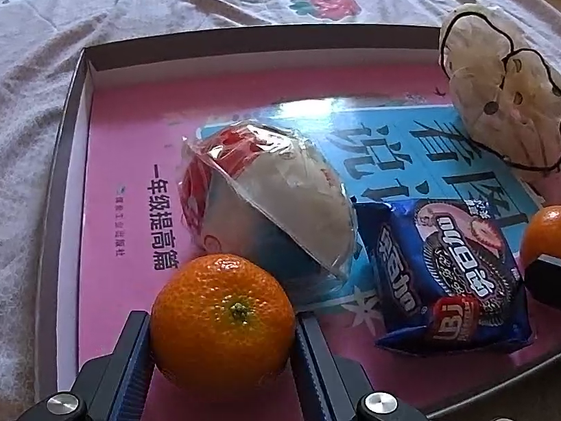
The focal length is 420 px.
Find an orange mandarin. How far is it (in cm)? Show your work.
Location: (223, 310)
Edges: (198, 394), (245, 259)
Span in pixels = √((245 - 198)² + (394 - 259)²) = 143 px
Actual span ≈ 3.8 cm
Distance = focal length · actual span / span in pixels = 420 · 3.8 / 143 = 11.2 cm
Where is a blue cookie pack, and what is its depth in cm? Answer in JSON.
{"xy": [446, 279], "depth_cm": 12.0}
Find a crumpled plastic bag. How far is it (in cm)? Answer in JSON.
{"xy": [501, 101], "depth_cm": 19.2}
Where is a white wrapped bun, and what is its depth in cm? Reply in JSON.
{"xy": [275, 203], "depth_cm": 12.2}
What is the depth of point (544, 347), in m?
0.128
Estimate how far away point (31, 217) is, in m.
0.178
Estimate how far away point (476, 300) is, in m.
0.117
